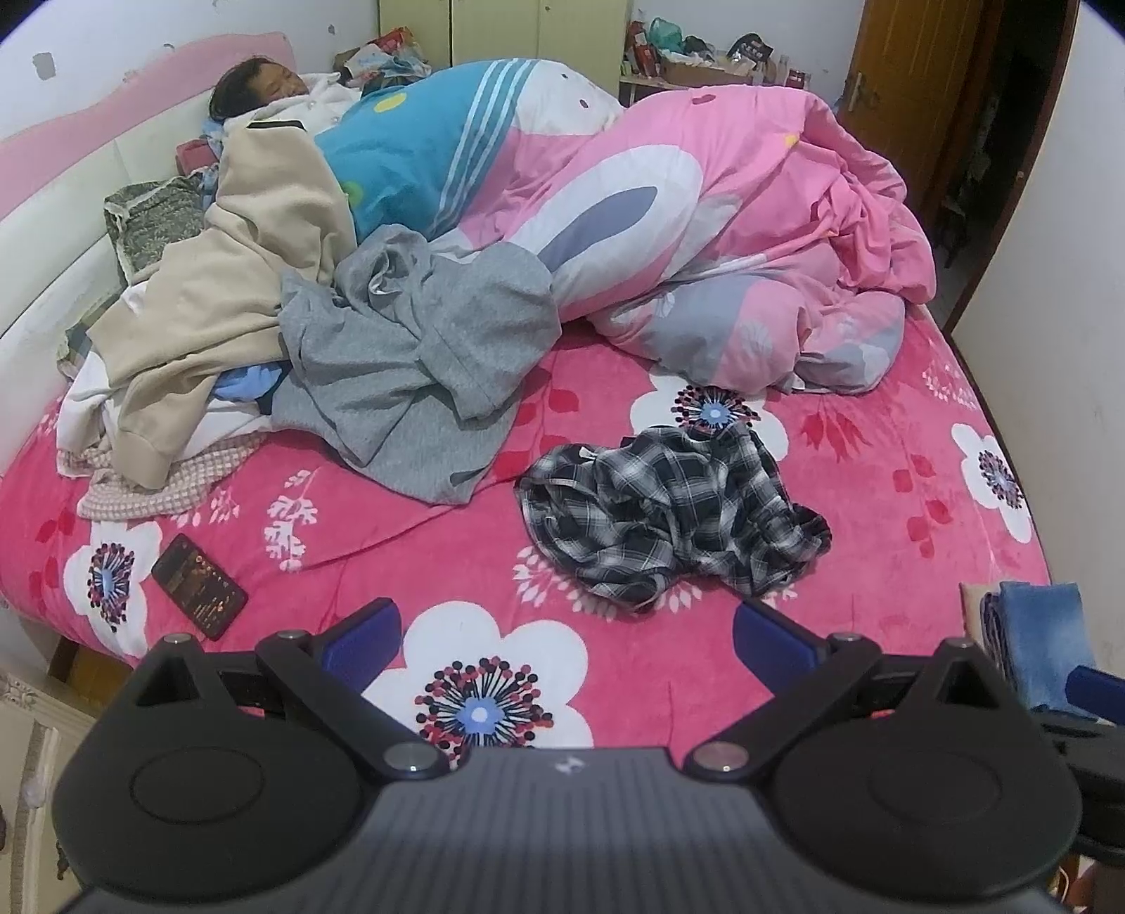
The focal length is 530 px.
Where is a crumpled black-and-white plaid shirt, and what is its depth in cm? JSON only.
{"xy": [676, 514], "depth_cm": 58.0}
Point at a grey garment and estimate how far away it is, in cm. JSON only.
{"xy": [415, 352], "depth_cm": 68.3}
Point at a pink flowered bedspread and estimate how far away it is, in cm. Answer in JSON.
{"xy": [879, 486], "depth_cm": 72.0}
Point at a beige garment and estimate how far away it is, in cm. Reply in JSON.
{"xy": [233, 303], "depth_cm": 59.9}
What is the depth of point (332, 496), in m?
0.642
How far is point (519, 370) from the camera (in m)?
0.711
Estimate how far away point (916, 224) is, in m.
0.890
